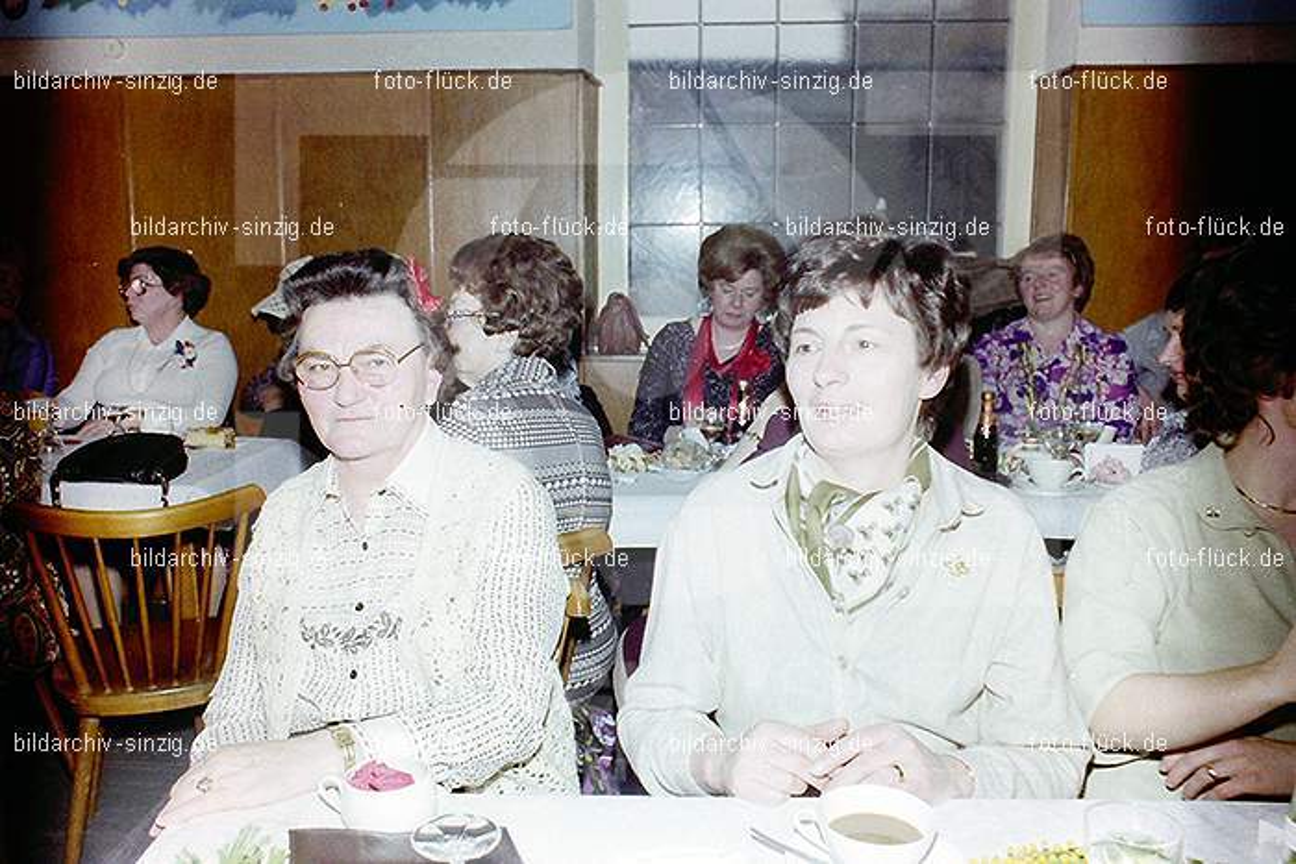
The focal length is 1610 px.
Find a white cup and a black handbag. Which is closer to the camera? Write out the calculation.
White cup: at (384, 802), depth ≈ 166.4 cm
Black handbag: at (123, 463), depth ≈ 266.9 cm
Compare the depths: 166.4 < 266.9
Answer: white cup
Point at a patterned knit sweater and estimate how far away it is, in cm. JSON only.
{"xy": [439, 637], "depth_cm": 200.2}
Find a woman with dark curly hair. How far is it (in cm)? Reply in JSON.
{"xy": [532, 398], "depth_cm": 238.4}
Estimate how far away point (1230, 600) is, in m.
2.10
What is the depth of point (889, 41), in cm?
237.1
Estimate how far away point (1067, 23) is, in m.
2.38
